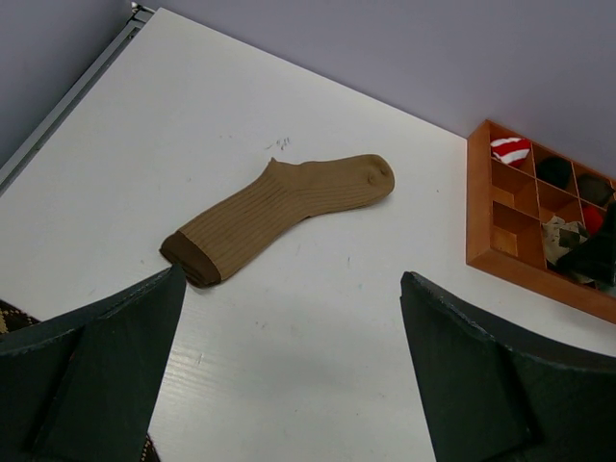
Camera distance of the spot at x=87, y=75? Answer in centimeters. 49.7
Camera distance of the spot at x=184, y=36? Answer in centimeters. 56.2
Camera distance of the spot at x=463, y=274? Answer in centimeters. 51.0
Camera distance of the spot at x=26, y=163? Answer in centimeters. 40.1
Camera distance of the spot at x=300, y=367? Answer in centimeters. 38.6
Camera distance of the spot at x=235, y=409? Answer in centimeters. 35.0
